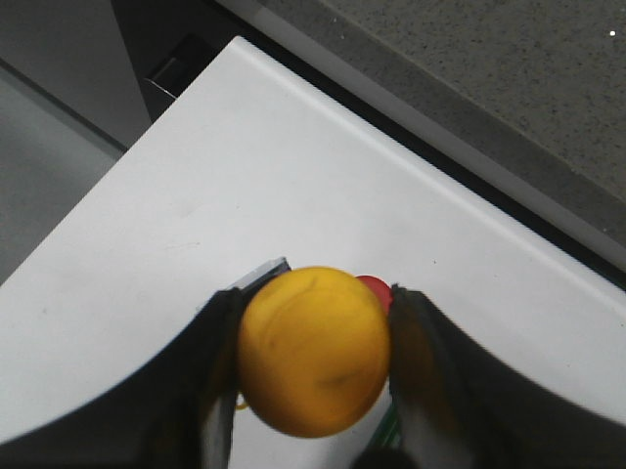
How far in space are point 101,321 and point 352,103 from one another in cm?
26.7

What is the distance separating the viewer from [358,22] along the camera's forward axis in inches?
13.43

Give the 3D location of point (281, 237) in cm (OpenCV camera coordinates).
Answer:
(-2.6, 1.8, 38.1)

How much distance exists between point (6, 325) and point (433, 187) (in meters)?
0.337

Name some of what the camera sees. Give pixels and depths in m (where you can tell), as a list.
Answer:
- red button (376, 289)
- white table (294, 177): 0.399 m
- yellow button (313, 350): 0.101 m

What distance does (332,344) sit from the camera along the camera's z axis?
0.335 ft

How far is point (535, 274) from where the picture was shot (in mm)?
403

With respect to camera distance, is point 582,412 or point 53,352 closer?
point 582,412

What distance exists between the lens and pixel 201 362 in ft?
0.259

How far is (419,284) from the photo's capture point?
38.6cm

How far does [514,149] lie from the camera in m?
0.347

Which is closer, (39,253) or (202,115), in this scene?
(39,253)

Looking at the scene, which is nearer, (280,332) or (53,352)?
(280,332)

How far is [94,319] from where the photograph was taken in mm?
339

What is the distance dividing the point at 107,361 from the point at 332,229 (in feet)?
0.618

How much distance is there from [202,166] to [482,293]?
24.8cm

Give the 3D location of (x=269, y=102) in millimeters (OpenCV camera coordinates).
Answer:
(-38, -98, 417)

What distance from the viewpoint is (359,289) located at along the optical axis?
112mm
